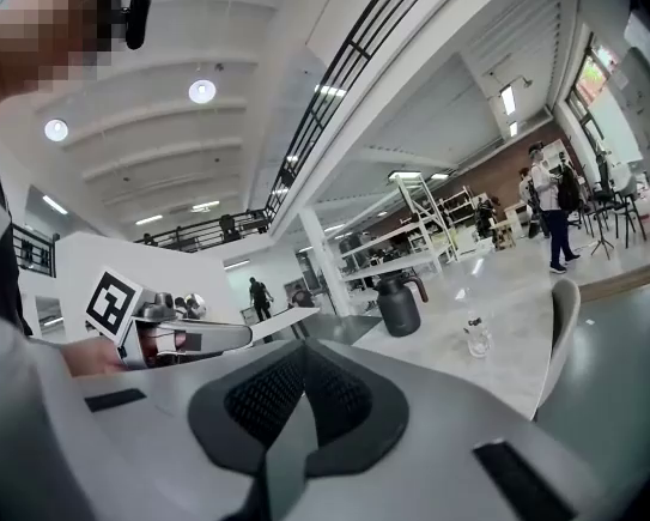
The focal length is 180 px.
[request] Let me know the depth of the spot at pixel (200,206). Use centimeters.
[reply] 661.4 cm
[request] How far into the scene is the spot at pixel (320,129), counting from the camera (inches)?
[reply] 106.7 in
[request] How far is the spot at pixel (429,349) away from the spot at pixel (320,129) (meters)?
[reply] 3.391 m
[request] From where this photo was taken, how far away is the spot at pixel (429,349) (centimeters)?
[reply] 48.3 cm
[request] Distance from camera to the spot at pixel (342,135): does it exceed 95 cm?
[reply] yes
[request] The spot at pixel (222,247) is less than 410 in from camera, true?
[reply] yes
